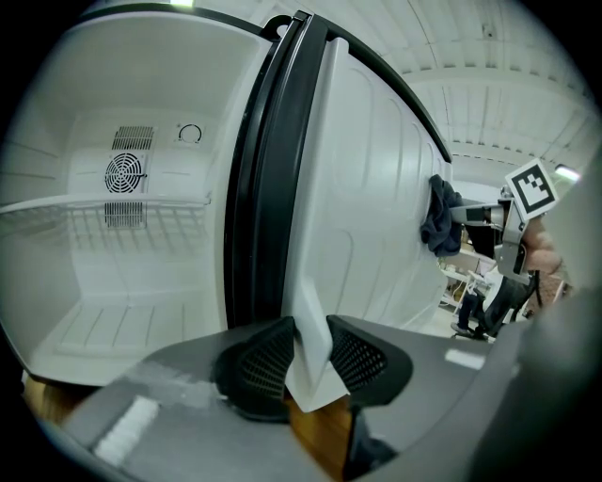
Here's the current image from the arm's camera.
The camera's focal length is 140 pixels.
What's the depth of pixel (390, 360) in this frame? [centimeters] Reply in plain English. Seen from the camera, pixel (390, 360) lies at a depth of 4.3 centimeters.
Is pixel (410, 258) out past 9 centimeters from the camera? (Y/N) Y
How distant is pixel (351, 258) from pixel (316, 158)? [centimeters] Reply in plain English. The actual distance between pixel (316, 158) and pixel (351, 258) is close to 9.4 centimeters.
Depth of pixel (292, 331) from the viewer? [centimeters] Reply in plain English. Along the camera's viewing axis, pixel (292, 331) is 9.8 centimeters out.
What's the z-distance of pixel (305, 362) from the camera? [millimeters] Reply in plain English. The distance from the camera to pixel (305, 362) is 95 millimeters.
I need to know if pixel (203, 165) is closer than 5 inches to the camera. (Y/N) N
